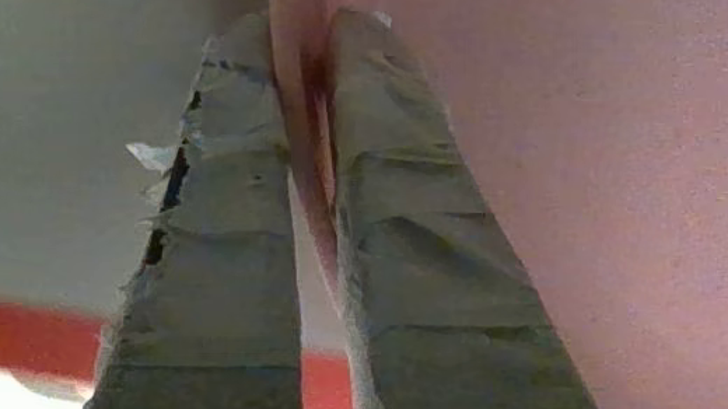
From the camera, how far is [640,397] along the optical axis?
0.18 metres

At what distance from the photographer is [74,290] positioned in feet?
0.37

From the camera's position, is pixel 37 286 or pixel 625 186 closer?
pixel 37 286

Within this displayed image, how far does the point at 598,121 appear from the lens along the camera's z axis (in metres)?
0.17

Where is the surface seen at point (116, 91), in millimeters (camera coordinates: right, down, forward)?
(-32, -14, 114)

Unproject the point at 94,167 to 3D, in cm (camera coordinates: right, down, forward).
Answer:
(-3.4, -0.5, 11.3)

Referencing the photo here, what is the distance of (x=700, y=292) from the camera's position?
0.598ft

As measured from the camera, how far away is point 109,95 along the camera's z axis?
0.372 ft

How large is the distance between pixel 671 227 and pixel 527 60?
0.04 m

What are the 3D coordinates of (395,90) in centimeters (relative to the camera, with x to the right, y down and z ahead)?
(0.4, -1.5, 12.2)

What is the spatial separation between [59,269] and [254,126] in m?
0.03

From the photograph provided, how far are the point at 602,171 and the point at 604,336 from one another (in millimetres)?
30

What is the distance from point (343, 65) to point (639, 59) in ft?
0.23

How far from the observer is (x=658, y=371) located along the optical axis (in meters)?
0.18

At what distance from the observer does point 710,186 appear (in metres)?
0.18

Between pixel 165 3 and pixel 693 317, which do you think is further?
pixel 693 317

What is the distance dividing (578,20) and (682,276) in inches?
2.04

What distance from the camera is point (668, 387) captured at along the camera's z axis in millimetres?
182

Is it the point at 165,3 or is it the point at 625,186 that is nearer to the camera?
the point at 165,3

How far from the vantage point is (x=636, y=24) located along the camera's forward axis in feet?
0.56

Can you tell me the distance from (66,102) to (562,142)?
9.4 cm
